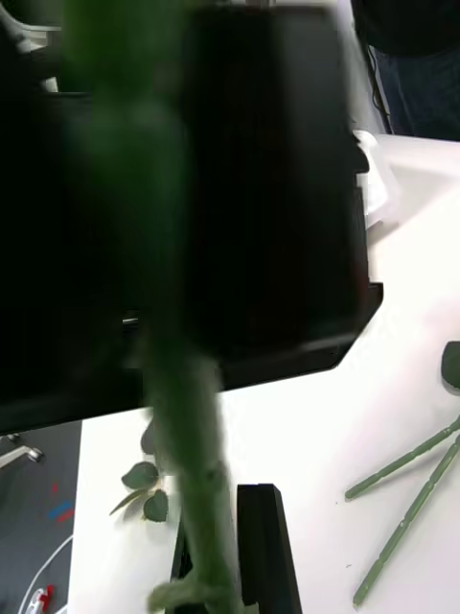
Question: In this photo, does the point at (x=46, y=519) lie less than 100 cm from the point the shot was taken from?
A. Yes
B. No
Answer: B

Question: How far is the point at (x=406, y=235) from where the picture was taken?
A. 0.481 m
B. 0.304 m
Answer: A

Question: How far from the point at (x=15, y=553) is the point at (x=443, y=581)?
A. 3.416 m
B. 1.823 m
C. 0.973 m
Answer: B

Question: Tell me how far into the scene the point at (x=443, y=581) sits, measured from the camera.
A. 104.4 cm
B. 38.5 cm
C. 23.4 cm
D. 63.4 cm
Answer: C

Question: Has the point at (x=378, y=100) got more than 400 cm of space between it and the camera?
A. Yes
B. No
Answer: B

